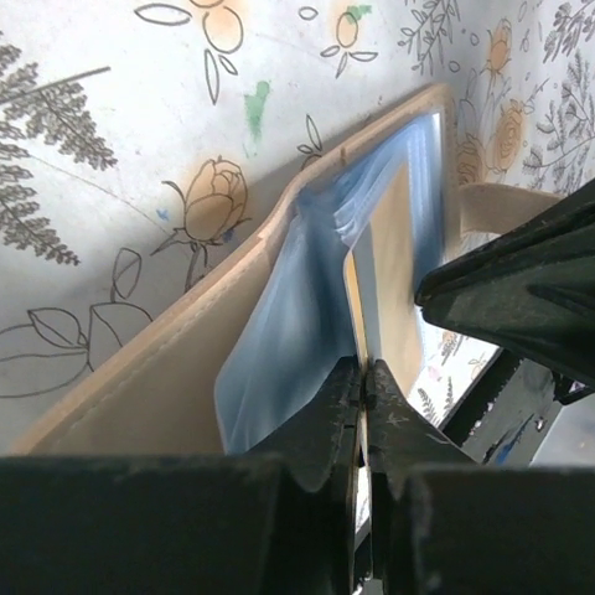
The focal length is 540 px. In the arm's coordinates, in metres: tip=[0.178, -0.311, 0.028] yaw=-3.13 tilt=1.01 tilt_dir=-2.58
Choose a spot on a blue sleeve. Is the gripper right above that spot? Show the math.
Blue sleeve: pixel (275, 335)
Where the gripper would land: (313, 351)
Error right in the picture ≈ -0.024 m
Error up in the picture ≈ 0.017 m
Picture right, in the arm's axes = (cos(yaw), sin(yaw)) = (cos(-3.13), sin(-3.13)) = (-1.000, -0.012)
Picture up, in the arm's axes = (-sin(yaw), cos(yaw)) = (0.012, -1.000)
Move = error right × picture right + error up × picture up = -0.024 × (-1.000, -0.012) + 0.017 × (0.012, -1.000) = (0.024, -0.017) m
Target = tip + move = (0.178, -0.311) + (0.024, -0.017) = (0.202, -0.328) m
Distance to move = √(0.024² + (-0.017)²) = 0.029 m
Lined up (within 0.02 m)? 0.029 ≥ 0.02, so no
